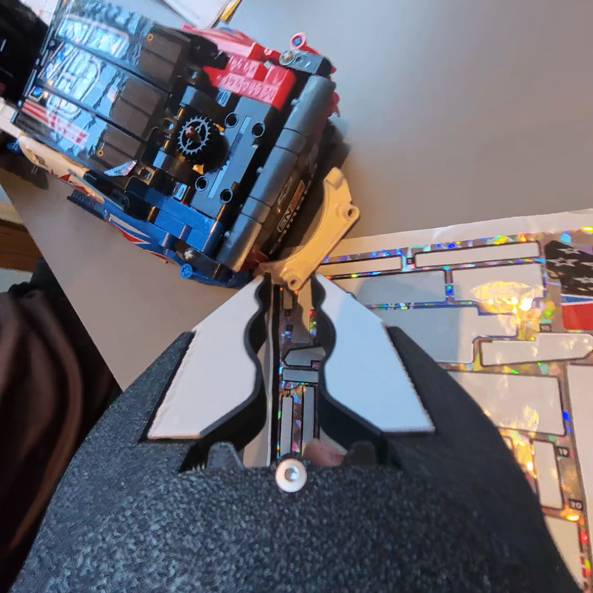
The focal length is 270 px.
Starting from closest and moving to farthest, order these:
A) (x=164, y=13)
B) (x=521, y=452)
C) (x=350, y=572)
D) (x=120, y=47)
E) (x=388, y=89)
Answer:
(x=350, y=572), (x=521, y=452), (x=120, y=47), (x=388, y=89), (x=164, y=13)

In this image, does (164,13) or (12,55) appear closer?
(12,55)

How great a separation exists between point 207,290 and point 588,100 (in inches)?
8.34

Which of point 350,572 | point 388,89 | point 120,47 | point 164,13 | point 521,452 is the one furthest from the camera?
point 164,13

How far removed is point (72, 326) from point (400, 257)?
16.19 inches

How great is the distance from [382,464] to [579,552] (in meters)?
0.105

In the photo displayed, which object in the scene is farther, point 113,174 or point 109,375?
point 109,375

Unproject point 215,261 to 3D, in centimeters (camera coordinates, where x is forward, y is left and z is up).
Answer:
(12.2, 3.7, 1.5)

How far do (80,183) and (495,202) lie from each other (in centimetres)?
22.7

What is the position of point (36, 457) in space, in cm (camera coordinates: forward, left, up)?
(27.3, 27.2, -16.9)

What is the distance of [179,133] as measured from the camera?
131 mm

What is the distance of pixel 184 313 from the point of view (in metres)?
0.192

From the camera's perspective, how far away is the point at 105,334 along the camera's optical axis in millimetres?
223

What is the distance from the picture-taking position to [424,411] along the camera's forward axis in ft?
0.222

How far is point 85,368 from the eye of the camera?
0.317 meters

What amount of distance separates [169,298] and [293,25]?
0.666 feet

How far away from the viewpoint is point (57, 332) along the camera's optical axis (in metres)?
0.325

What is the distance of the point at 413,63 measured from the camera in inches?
5.83

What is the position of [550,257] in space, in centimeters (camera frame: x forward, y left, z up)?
(11.4, -10.6, 1.6)

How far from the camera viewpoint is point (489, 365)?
11.7 centimetres

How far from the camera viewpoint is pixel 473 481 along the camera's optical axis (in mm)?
54

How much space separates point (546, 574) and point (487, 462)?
0.017 meters

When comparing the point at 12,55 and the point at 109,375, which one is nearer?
the point at 12,55
